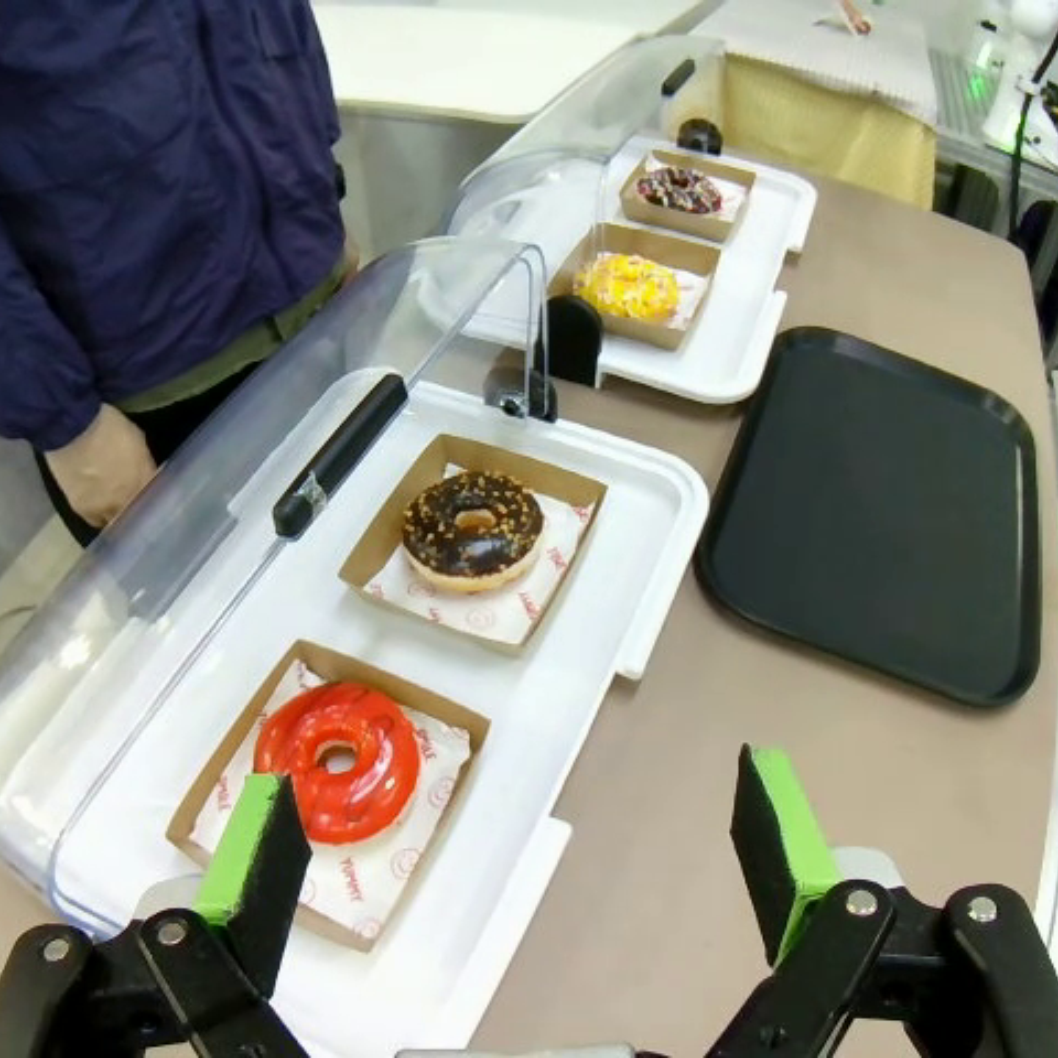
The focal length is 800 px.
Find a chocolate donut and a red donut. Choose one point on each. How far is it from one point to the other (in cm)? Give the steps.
Chocolate donut: at (472, 530), depth: about 51.5 cm
Red donut: at (347, 805), depth: about 39.4 cm
Difference across the image: about 15.8 cm
Depth difference = 51.5 - 39.4 = 12.1 cm
Total distance = sqrt(difference across the image^2 + depth difference^2) = sqrt(15.8^2 + 12.1^2) = 19.9 cm
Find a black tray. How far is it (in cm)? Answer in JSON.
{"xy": [876, 512], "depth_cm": 55.1}
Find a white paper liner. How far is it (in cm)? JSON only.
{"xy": [355, 882], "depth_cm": 40.0}
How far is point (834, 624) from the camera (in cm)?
49.3
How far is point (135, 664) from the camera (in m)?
0.280
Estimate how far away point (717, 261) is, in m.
0.722
